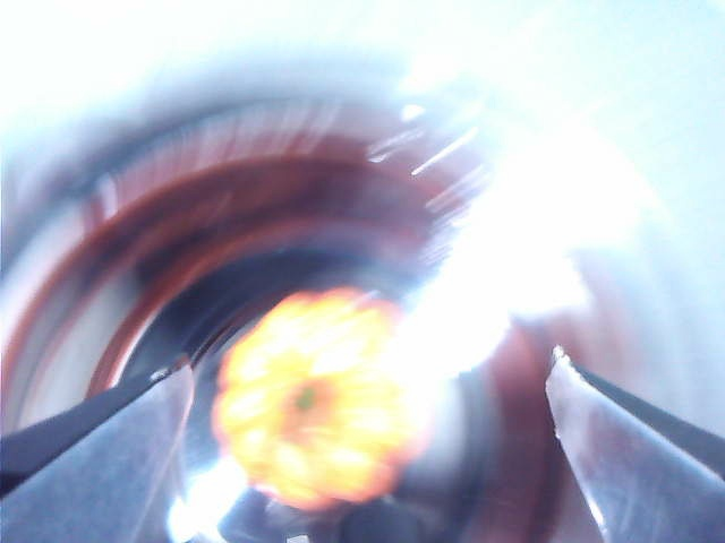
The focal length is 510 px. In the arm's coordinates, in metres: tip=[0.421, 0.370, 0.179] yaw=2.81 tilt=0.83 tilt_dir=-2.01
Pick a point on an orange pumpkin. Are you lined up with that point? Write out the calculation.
Orange pumpkin: at (305, 413)
Going straight down, the gripper lands at: (352, 407)
Gap right in the picture ~ -0.017 m
Gap up in the picture ~ -0.003 m
Picture right, in the arm's axes = (cos(yaw), sin(yaw)) = (cos(2.81), sin(2.81)) = (-0.946, 0.326)
Picture up, in the arm's axes = (-sin(yaw), cos(yaw)) = (-0.326, -0.946)
Move = gap right * picture right + gap up * picture up = -0.017 * (-0.946, 0.326) + (-0.003) * (-0.326, -0.946) = (0.017, -0.003) m
Goal = tip + move = (0.421, 0.370) + (0.017, -0.003) = (0.438, 0.367) m
Length of the move = sqrt(0.017**2 + (-0.003)**2) = 0.017 m
Lined up (within 0.02 m)? 0.017 < 0.02, so yes
